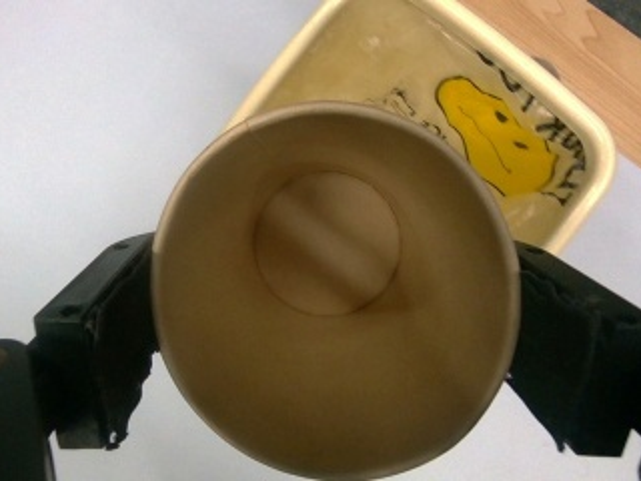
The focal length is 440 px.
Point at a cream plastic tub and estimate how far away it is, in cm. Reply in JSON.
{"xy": [405, 55], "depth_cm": 24.9}
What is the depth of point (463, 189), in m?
0.074
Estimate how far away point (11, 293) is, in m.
0.349
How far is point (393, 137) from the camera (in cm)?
7.6
